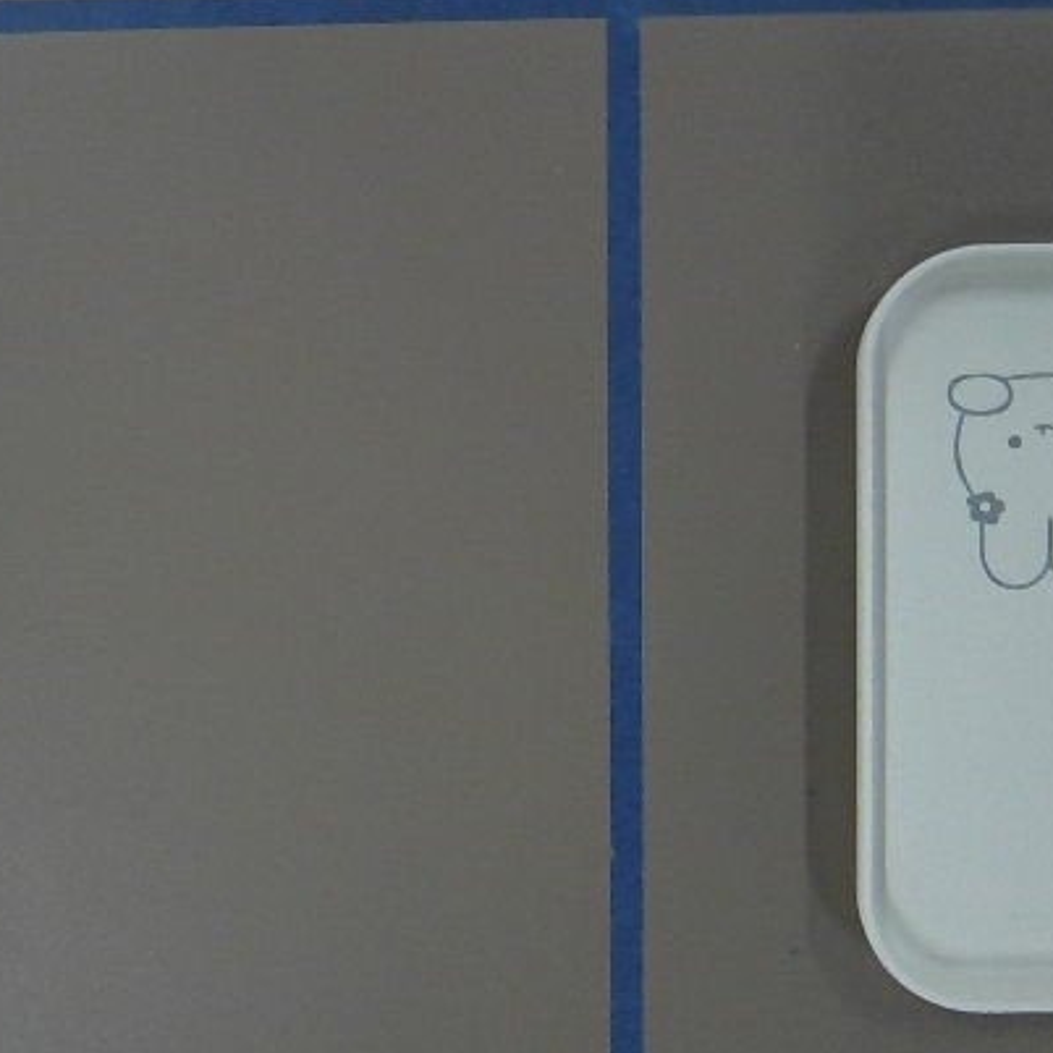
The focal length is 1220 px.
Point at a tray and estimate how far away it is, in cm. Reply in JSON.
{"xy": [1035, 378], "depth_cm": 34.8}
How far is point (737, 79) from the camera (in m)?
0.350
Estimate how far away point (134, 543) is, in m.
0.365
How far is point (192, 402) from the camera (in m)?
0.362
